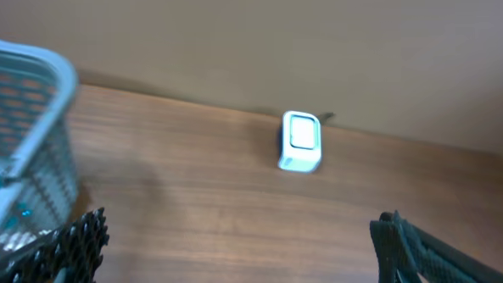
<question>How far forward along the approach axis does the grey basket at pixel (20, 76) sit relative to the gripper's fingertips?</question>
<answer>26.1 cm.</answer>
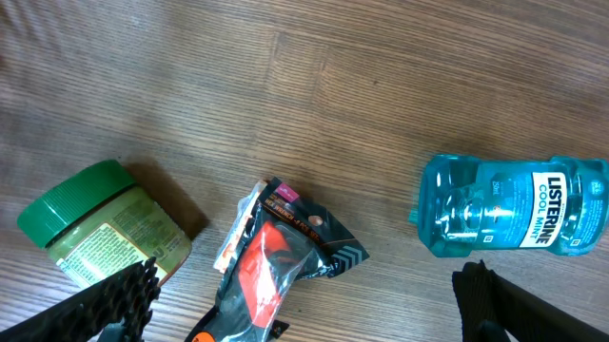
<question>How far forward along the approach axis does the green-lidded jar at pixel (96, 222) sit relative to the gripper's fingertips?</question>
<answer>7.5 cm.</answer>
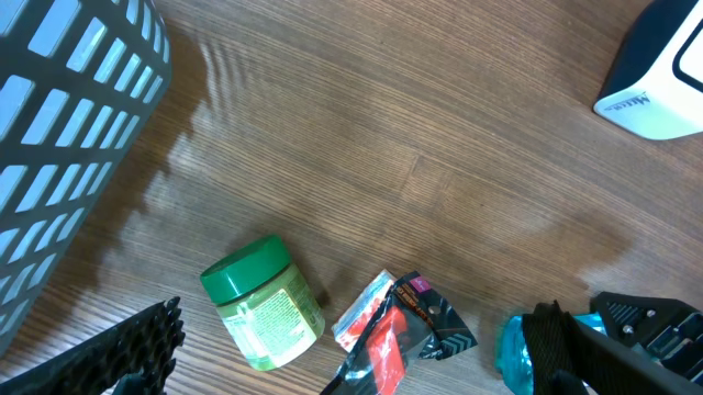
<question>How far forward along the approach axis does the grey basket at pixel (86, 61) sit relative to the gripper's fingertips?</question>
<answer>9.5 cm.</answer>
